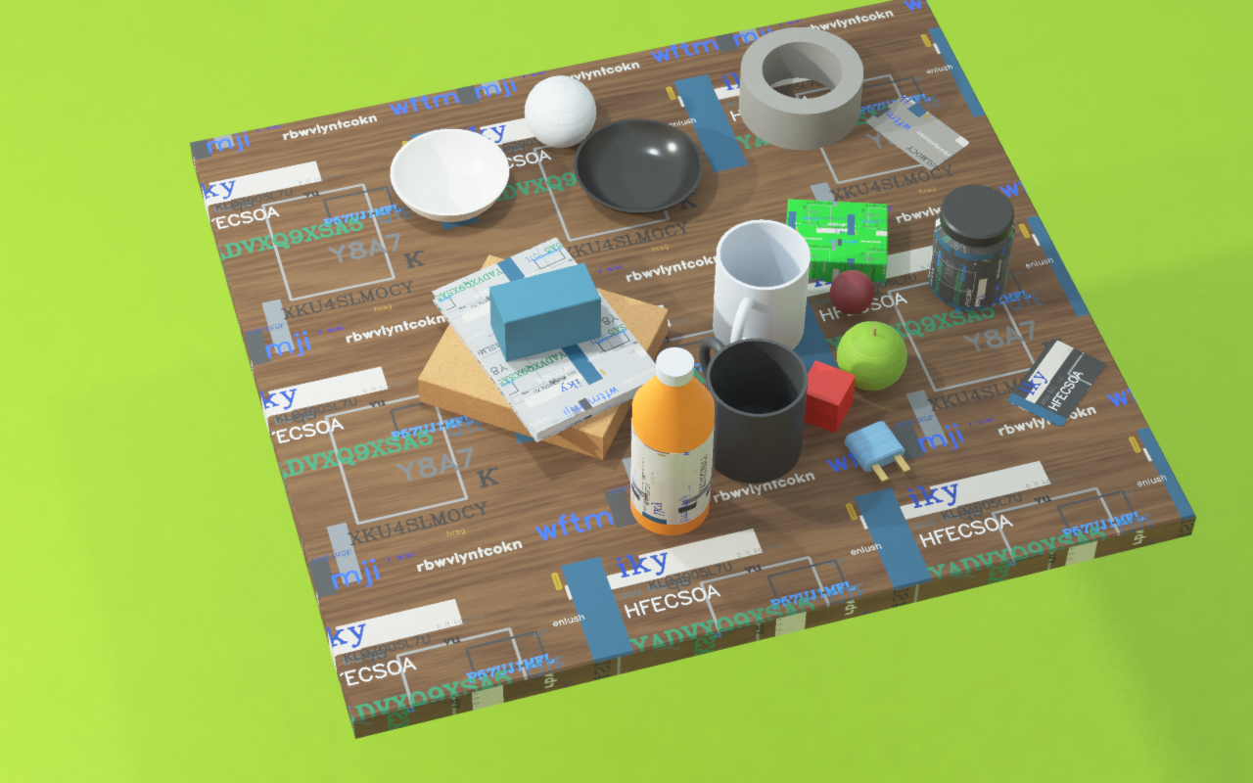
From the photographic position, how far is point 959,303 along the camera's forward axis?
8.577ft

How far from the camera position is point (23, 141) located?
370.6 centimetres

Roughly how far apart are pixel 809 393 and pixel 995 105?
134.1 cm

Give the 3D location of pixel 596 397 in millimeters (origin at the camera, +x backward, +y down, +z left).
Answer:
(-2500, 5, 26)

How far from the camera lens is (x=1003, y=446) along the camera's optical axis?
2528 millimetres

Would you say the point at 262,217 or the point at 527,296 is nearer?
the point at 527,296

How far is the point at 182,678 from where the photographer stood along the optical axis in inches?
125.86

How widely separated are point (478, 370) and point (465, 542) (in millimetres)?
164

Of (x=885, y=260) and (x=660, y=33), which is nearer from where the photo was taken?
(x=885, y=260)

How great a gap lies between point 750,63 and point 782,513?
19.49 inches

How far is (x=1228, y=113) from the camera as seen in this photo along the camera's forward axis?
148.01 inches

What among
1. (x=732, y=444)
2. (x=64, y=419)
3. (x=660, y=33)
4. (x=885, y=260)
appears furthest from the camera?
(x=660, y=33)

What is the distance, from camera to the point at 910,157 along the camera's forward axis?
2.745m

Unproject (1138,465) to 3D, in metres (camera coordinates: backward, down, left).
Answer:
(-2.517, 0.064, -0.441)

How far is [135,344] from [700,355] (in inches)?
46.01

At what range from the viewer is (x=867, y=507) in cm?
248.5

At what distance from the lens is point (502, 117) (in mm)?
2772
